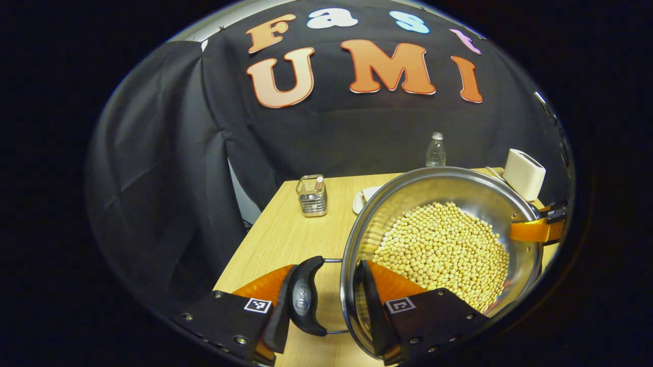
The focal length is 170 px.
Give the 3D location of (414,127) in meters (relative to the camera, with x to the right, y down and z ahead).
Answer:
(0.342, -0.261, 0.525)

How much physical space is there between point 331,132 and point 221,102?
20.50 inches

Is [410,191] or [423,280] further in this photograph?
[410,191]

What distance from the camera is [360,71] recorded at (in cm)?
42.7

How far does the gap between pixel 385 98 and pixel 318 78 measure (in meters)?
0.254

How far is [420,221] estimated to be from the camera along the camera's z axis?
179 mm

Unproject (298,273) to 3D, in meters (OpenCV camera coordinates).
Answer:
(-0.021, 0.076, 0.108)

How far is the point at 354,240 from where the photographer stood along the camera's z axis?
0.125 m

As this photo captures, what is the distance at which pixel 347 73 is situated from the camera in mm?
441

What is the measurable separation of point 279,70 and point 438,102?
0.627 m

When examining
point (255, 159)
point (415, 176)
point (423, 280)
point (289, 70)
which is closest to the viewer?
point (423, 280)

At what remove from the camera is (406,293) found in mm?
68

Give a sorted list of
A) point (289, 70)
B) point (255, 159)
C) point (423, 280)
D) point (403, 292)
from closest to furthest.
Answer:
point (403, 292) < point (423, 280) < point (289, 70) < point (255, 159)

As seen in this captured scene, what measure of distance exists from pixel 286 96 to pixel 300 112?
91mm

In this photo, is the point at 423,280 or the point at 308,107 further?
the point at 308,107

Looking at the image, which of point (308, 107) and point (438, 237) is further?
point (308, 107)

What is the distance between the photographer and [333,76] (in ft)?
1.496

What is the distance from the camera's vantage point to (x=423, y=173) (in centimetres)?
17.6

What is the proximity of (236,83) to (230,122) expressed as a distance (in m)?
0.202

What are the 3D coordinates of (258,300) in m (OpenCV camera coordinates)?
(-0.037, 0.071, 0.063)

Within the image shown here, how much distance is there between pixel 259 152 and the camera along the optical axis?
26.47 inches

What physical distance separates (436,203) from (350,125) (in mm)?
471

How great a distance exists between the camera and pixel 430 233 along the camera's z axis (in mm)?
162
